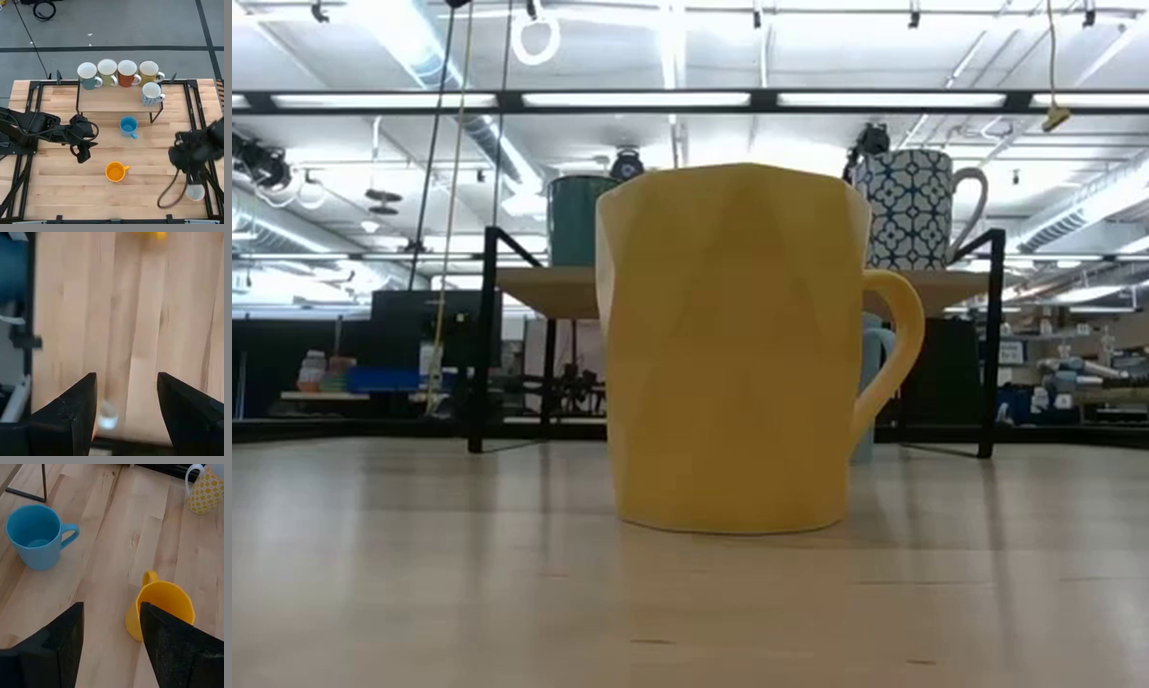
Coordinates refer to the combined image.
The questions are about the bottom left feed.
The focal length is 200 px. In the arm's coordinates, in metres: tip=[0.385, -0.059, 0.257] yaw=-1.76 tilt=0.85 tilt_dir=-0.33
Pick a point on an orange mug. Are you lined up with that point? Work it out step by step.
Orange mug: pixel (175, 602)
Where the gripper would land if lowered vertically: (80, 662)
Gap right in the image ≈ 0.143 m
Gap up in the image ≈ 0.083 m
Image right, in the arm's axes = (cos(yaw), sin(yaw)) = (cos(-1.76), sin(-1.76)) = (-0.188, -0.982)
Image up, in the arm's axes = (-sin(yaw), cos(yaw)) = (0.982, -0.188)
Move = gap right × image right + gap up × image up = 0.143 × (-0.188, -0.982) + 0.083 × (0.982, -0.188) = (0.055, -0.156) m
New position = tip + move = (0.385, -0.059) + (0.055, -0.156) = (0.440, -0.215) m
Length of the move = √(0.055² + (-0.156)²) = 0.165 m
Lined up (within 0.02 m)? 0.165 ≥ 0.02, so no
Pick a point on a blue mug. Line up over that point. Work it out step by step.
Blue mug: pixel (36, 535)
Where the gripper would land if lowered vertically: (80, 662)
Gap right in the image ≈ -0.097 m
Gap up in the image ≈ 0.225 m
Image right, in the arm's axes = (cos(yaw), sin(yaw)) = (cos(-1.76), sin(-1.76)) = (-0.188, -0.982)
Image up, in the arm's axes = (-sin(yaw), cos(yaw)) = (0.982, -0.188)
Move = gap right × image right + gap up × image up = -0.097 × (-0.188, -0.982) + 0.225 × (0.982, -0.188) = (0.239, 0.053) m
New position = tip + move = (0.385, -0.059) + (0.239, 0.053) = (0.624, -0.006) m
Length of the move = √(0.239² + 0.053²) = 0.245 m
Lined up before moving (within 0.02 m)? 0.245 ≥ 0.02, so no
